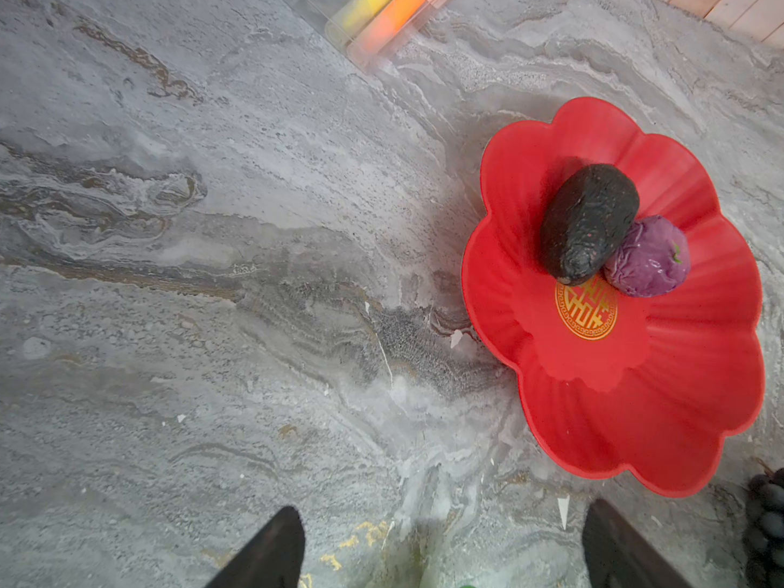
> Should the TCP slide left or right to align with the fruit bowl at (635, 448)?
Right
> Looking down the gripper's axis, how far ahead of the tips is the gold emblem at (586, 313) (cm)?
18.8cm
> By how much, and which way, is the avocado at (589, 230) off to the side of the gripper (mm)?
93mm to the right
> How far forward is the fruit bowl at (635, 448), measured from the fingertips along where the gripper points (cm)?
11.2cm
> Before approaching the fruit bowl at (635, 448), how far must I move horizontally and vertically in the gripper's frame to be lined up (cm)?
12.5cm to the right and 9.2cm down
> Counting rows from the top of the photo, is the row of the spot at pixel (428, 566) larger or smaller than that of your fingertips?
Larger
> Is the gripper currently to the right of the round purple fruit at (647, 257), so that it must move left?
No
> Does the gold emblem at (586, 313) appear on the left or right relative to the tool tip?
Right
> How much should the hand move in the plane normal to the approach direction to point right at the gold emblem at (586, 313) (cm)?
11.0cm to the right and 3.9cm down
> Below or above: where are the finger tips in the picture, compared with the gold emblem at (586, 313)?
Below
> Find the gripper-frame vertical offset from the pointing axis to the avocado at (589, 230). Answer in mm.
28mm up
